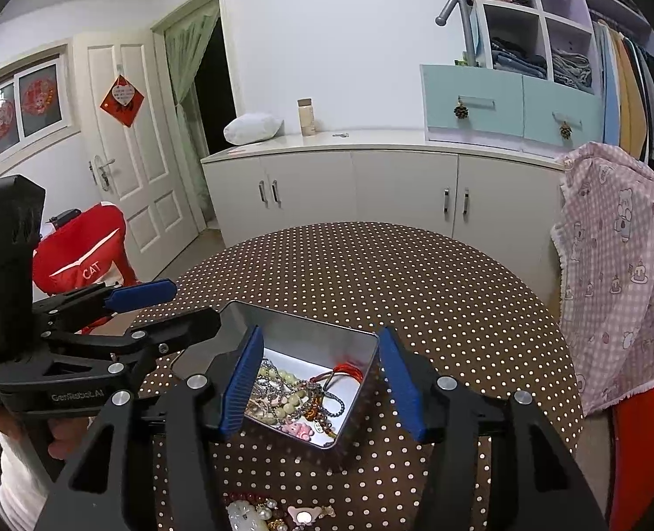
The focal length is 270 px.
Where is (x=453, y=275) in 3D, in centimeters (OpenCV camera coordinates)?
(16.7, 1.4, 33.2)

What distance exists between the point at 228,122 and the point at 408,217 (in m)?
1.795

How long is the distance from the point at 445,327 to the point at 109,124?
202.3cm

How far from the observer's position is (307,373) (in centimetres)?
23.8

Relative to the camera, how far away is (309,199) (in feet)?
3.491

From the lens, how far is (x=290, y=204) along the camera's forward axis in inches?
43.87

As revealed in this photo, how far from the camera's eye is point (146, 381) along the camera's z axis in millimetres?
235

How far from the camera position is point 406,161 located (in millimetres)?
837

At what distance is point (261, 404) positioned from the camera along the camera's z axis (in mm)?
210

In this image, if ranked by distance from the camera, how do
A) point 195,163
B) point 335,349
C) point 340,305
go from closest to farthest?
point 335,349 → point 340,305 → point 195,163

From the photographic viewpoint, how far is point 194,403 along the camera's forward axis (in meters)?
0.063

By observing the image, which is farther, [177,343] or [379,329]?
[379,329]

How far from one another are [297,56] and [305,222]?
0.927 metres

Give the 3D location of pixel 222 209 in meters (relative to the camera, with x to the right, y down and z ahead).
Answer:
(-0.528, -0.281, 1.283)

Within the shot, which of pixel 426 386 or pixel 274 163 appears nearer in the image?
pixel 426 386

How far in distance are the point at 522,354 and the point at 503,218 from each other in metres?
0.757

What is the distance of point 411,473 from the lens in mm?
149

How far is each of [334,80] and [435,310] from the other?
1303mm

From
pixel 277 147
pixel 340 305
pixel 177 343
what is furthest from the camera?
pixel 277 147

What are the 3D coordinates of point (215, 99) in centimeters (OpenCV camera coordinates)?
(-93.4, -140.0, 183.7)

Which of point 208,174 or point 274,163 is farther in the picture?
point 208,174

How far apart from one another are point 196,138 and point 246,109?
88.8 centimetres

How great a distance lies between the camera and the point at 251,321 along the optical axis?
247mm
